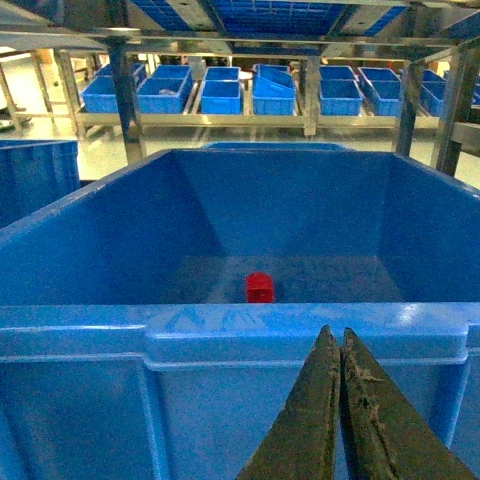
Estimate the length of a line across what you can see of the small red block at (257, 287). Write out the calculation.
True span ≈ 3.4 cm
Edges: (245, 287), (274, 287)
Span in the image = 274 - 245 = 29 px
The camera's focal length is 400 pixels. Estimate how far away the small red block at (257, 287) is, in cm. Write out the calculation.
Distance = focal length × true span / span in the image = 400 × 3.4 / 29 = 46.9 cm
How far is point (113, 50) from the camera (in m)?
0.83
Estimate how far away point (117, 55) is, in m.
0.86
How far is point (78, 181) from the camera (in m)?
0.98
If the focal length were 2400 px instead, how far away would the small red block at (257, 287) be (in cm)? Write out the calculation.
Distance = focal length × true span / span in the image = 2400 × 3.4 / 29 = 281.4 cm
